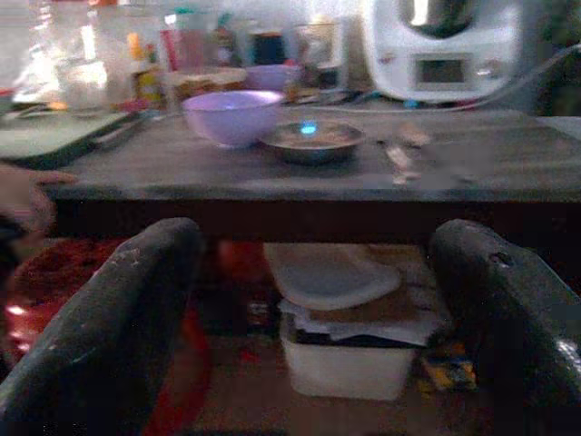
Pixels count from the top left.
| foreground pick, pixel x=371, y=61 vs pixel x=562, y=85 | Pixel x=371, y=61. |
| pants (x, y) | No pants in view. |
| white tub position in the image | x=349, y=349 |
